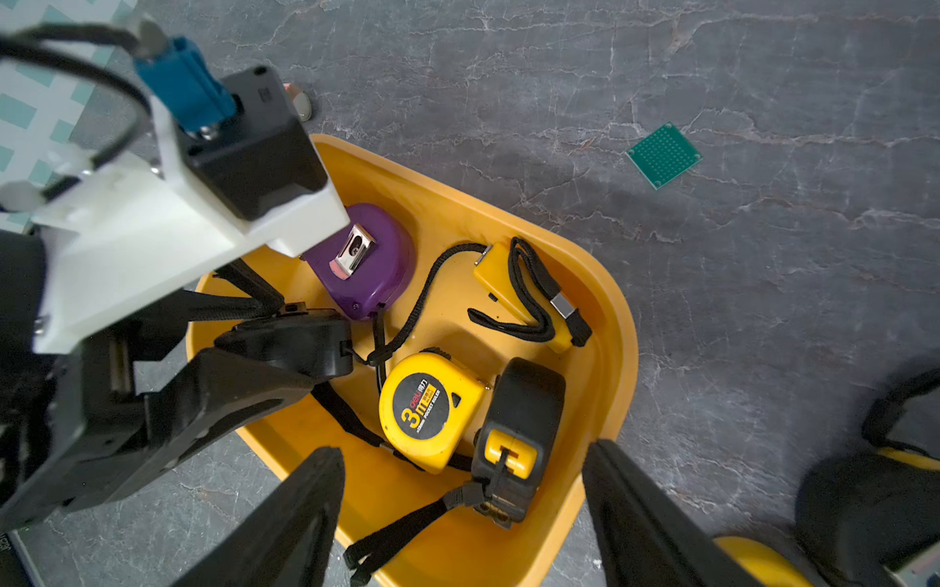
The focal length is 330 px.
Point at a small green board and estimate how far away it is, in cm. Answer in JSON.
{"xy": [664, 155], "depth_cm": 20.1}
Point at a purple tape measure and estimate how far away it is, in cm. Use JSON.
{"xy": [365, 263], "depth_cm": 22.2}
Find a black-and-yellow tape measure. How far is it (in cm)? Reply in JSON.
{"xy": [518, 431], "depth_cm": 14.5}
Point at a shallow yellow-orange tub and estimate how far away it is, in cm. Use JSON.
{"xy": [620, 314], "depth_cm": 13.8}
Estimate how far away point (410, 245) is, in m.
0.238
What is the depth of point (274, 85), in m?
0.113
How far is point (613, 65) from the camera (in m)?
0.222
